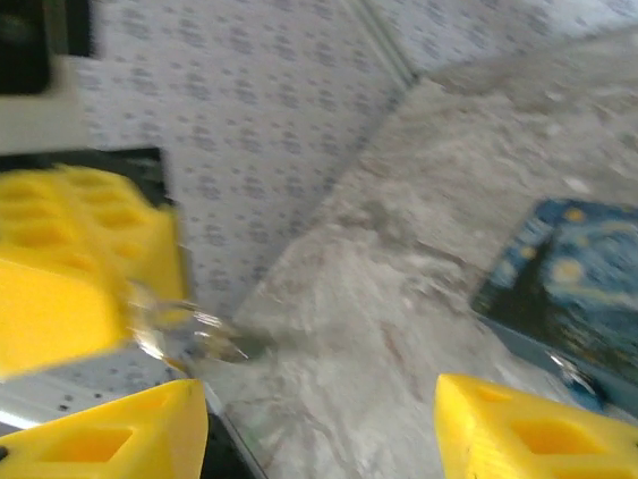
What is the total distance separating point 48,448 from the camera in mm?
66

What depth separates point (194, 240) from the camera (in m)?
0.795

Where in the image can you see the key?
(184, 334)

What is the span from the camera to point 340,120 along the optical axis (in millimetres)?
907

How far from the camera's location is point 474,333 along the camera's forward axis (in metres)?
0.445

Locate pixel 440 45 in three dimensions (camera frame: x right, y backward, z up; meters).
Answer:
(0.234, -0.845, 0.373)

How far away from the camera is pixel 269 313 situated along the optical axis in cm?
71.1

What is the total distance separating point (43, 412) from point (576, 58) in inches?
30.33

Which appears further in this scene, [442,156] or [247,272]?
[247,272]

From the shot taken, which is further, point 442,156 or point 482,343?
point 442,156

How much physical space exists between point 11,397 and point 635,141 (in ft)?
2.203

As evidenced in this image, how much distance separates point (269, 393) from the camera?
58.9 centimetres

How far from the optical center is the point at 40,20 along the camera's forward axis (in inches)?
5.26

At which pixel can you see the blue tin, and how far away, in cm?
(603,282), 31.3 cm

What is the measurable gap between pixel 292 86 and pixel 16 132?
742 mm

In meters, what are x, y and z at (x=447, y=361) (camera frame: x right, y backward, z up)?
(0.128, -0.445, -0.122)

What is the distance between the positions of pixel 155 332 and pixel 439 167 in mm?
611

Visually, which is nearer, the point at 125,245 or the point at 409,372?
the point at 125,245

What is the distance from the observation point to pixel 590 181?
0.467 metres
